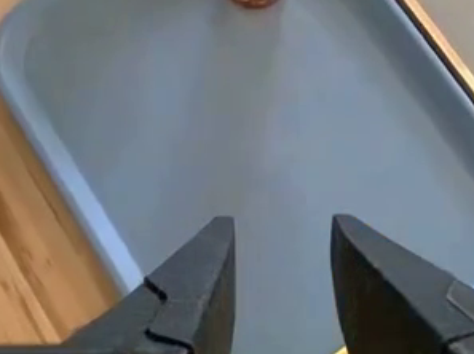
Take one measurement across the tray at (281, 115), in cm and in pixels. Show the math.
Real size: about 35.2 cm
Edge pixels: (98, 251), (429, 47)
Size in pixels = sqrt((429 - 98)^2 + (251 - 47)^2) = 389 px
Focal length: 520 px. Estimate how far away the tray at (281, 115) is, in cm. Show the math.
Distance = focal length * real size / size in pixels = 520 * 35.2 / 389 = 47.1 cm
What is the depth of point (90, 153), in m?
0.452
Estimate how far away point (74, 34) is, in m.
0.473
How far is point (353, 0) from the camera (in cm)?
51.2
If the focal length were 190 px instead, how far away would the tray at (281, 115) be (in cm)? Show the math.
Distance = focal length * real size / size in pixels = 190 * 35.2 / 389 = 17.2 cm
